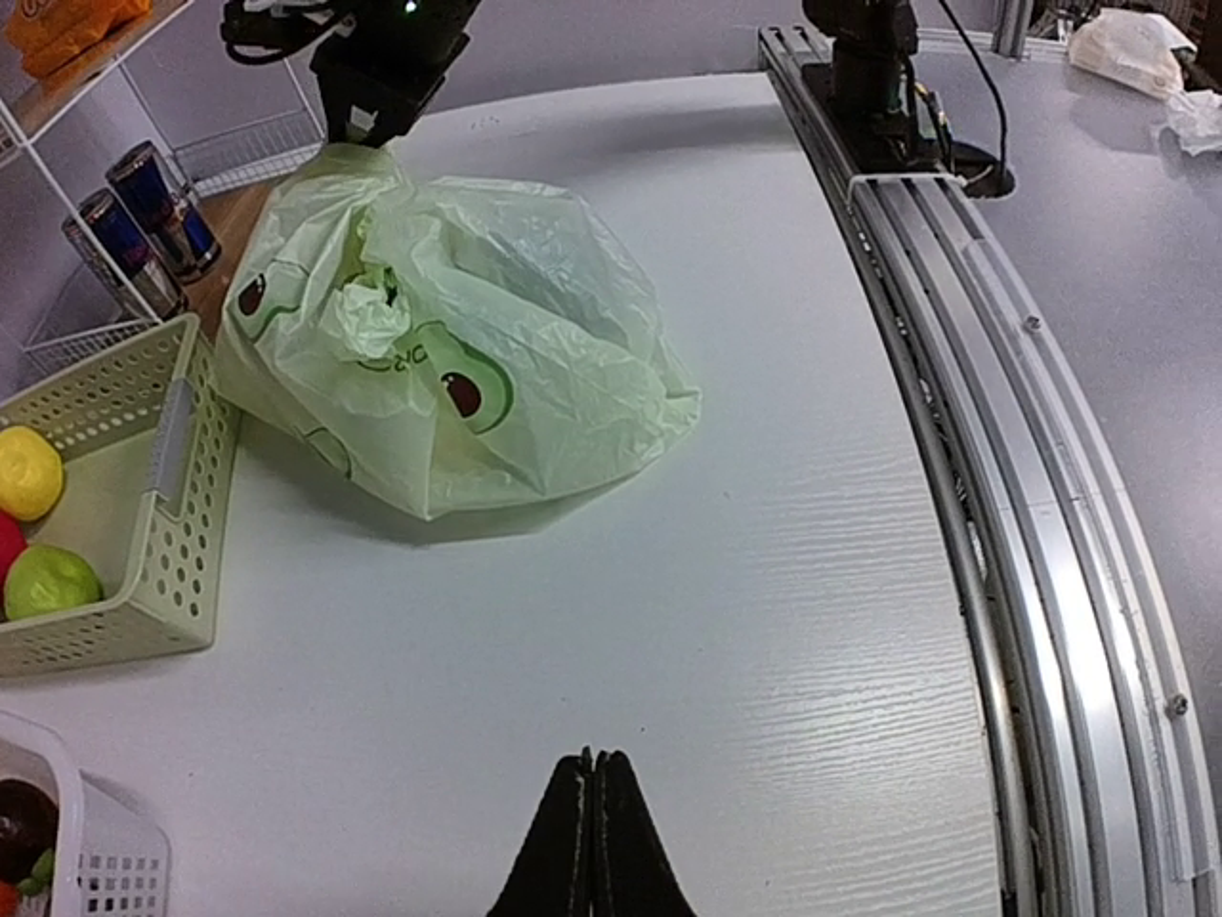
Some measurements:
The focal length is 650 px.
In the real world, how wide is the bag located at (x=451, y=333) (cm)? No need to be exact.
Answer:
Roughly 17 cm.
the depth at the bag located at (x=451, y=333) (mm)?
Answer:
It's 279 mm away.
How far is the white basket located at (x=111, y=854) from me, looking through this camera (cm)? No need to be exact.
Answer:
Roughly 19 cm.
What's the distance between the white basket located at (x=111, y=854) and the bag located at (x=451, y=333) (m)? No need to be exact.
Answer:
I get 0.29 m.
